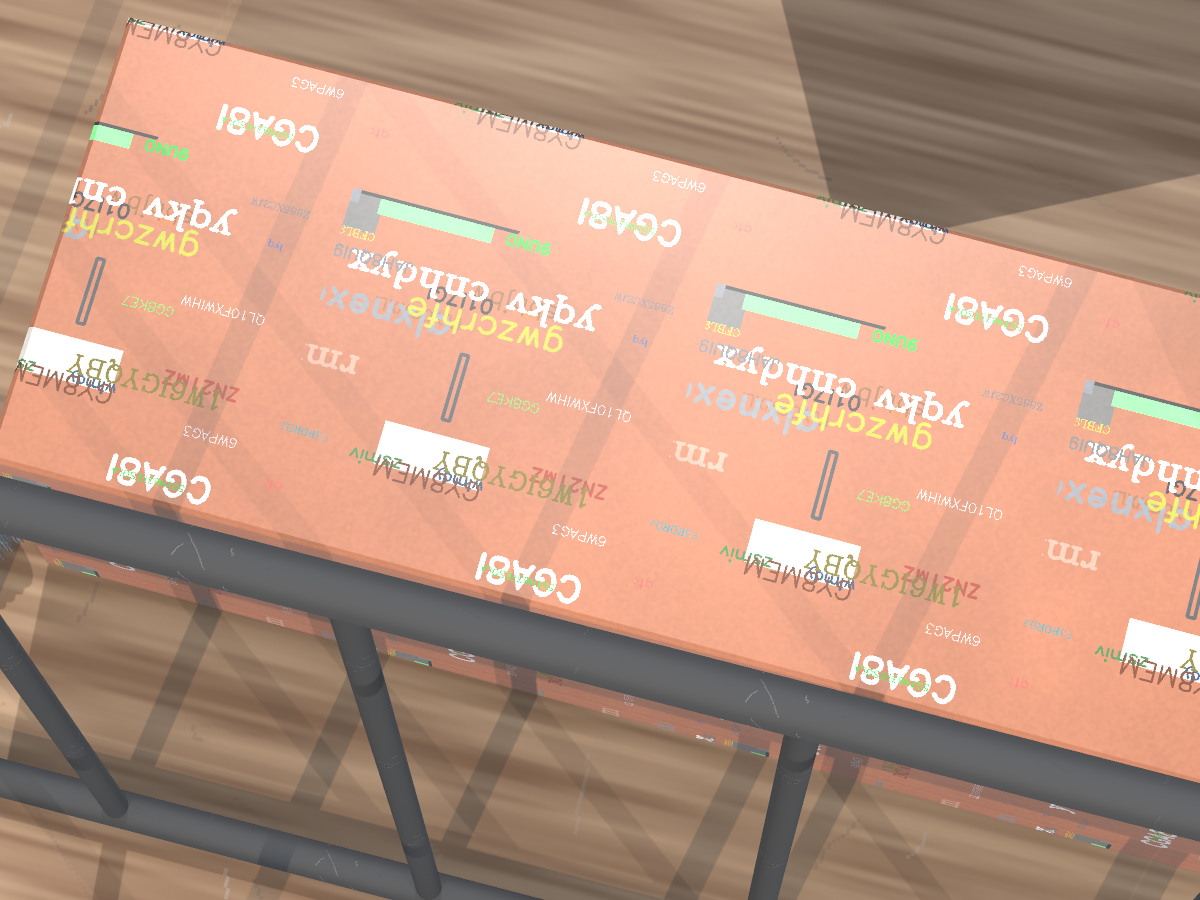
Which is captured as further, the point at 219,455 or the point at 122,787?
the point at 122,787

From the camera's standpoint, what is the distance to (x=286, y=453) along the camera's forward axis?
0.58 metres

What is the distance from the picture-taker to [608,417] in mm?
586

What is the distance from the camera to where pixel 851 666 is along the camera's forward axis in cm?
57.7

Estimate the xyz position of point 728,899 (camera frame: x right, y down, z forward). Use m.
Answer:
(0.020, 0.070, 0.636)

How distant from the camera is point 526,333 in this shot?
1.933 ft

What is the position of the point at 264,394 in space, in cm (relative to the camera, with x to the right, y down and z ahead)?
(-4.8, -0.8, 58.7)

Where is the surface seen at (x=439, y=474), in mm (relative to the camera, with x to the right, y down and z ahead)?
(-23, 4, 584)

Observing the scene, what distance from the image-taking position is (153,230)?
0.59 meters

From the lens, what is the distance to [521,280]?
591 millimetres

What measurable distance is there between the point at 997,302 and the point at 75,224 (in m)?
0.14

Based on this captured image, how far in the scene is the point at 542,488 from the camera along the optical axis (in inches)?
22.97

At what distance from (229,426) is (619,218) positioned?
0.06 metres

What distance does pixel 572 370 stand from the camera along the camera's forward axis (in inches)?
23.15

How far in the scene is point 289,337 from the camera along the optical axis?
58.9cm

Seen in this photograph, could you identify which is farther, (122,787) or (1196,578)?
(122,787)

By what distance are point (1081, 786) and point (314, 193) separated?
0.692ft

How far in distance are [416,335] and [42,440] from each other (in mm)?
56

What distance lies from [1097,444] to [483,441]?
88 millimetres

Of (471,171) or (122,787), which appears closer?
(471,171)

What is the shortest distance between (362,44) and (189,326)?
0.10 m
